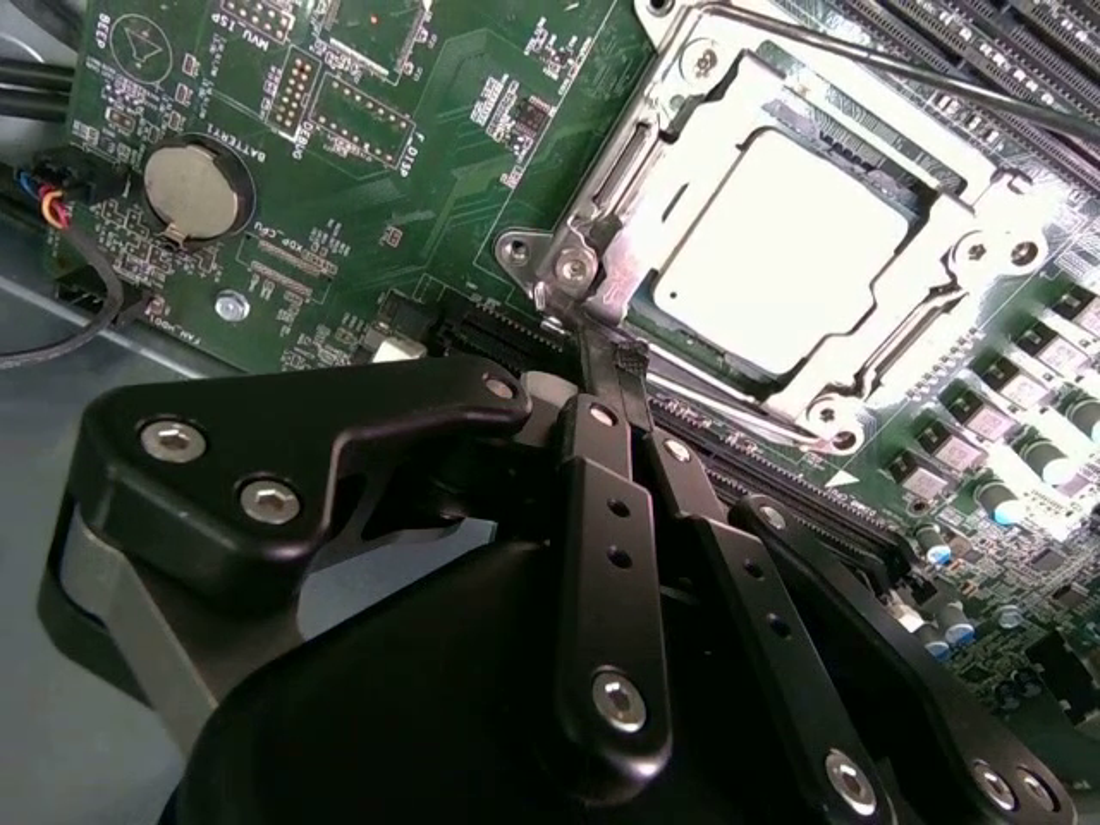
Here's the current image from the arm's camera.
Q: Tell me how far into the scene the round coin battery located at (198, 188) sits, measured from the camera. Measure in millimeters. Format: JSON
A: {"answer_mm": 142}
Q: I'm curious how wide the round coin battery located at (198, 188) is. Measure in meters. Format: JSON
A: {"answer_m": 0.023}
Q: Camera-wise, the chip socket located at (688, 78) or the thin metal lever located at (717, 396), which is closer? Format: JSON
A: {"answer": "chip socket"}
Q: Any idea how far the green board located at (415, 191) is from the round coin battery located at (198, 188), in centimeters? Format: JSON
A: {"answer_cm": 4.5}
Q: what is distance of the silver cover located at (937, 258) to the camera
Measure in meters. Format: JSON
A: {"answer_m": 0.142}
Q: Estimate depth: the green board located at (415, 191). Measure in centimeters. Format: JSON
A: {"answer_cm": 14.6}
